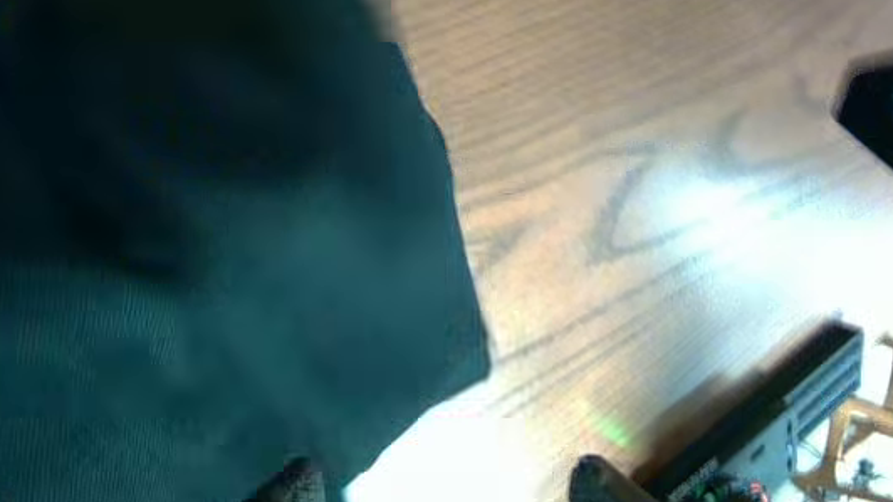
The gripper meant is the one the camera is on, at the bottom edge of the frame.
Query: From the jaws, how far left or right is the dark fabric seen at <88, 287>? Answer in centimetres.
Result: Should be 10.5 centimetres to the left.
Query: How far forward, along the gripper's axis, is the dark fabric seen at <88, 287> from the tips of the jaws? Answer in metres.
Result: Close to 0.071 metres.
